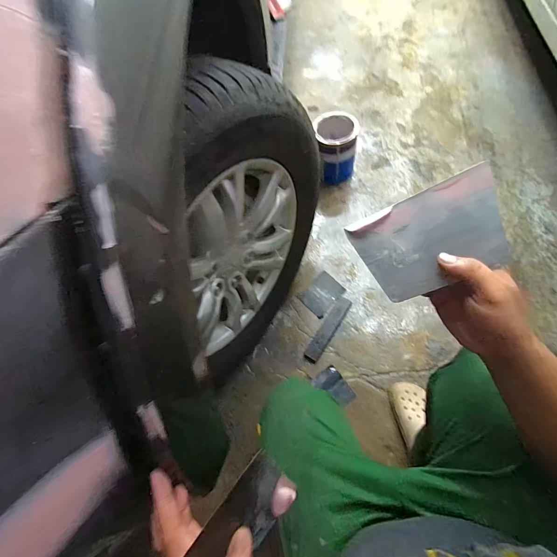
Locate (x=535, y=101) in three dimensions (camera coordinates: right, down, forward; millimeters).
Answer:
(1139, -785, 1341)

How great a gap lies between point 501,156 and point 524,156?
0.08 m

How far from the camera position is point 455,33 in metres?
1.66

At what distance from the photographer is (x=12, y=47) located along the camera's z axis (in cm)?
15.2

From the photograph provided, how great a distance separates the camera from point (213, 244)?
1.995 ft

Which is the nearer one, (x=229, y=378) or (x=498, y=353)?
(x=498, y=353)

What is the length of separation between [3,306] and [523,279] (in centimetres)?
133.0

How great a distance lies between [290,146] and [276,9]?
941 mm

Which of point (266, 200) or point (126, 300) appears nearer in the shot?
point (126, 300)

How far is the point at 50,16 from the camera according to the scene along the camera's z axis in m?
0.16

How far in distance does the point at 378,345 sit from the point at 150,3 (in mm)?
929

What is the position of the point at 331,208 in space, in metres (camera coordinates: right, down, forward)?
(0.211, -0.280, 1.205)

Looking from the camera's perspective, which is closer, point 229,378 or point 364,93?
point 229,378

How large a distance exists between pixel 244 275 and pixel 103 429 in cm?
57.2

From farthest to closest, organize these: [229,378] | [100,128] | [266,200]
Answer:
[229,378] → [266,200] → [100,128]

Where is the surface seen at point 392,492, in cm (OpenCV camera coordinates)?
(18.2, 34.2, 48.4)

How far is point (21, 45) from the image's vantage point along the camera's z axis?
154 mm

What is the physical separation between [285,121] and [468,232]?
0.40 meters

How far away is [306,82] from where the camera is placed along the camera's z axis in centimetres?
162.2

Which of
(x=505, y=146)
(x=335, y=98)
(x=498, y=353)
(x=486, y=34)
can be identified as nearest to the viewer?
(x=498, y=353)

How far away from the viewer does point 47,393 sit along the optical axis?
0.19 metres

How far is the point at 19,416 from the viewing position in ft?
0.59

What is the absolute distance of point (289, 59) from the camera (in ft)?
5.67
